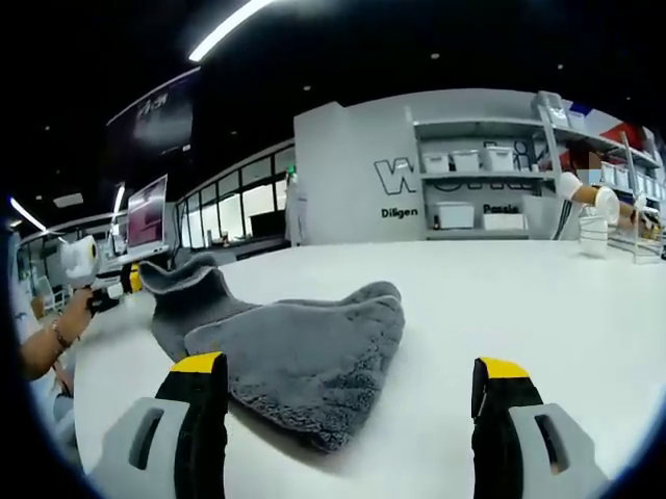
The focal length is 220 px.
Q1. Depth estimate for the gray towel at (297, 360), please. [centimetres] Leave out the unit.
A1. 15.9

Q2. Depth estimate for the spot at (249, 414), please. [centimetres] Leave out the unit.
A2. 12.6

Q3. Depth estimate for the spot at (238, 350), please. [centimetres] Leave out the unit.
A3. 17.6

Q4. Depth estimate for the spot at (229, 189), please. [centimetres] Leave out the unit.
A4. 460.6

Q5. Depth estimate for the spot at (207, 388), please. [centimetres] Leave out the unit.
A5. 6.5

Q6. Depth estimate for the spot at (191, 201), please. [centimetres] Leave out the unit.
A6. 532.0

